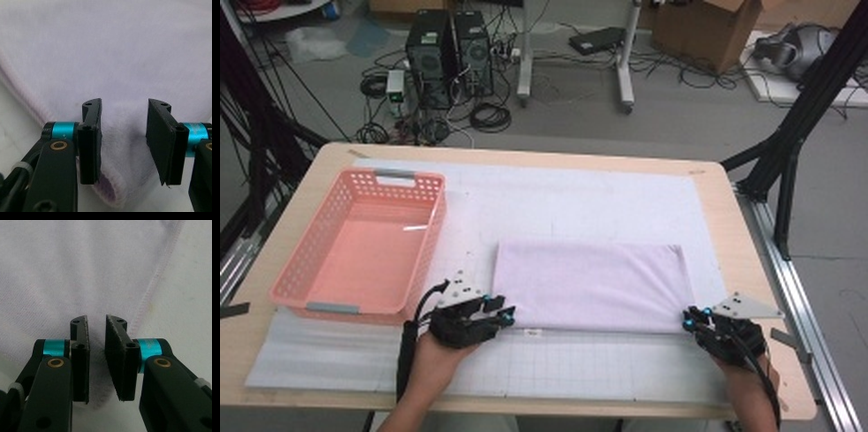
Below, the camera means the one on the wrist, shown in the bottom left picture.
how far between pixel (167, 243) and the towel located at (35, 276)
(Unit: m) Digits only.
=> 0.131
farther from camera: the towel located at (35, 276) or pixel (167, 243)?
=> pixel (167, 243)
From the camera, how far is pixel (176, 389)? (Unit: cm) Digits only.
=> 5.9
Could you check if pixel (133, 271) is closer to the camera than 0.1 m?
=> No.
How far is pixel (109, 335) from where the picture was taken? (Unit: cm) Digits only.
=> 9.5
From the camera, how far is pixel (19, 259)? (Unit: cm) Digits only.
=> 14.6
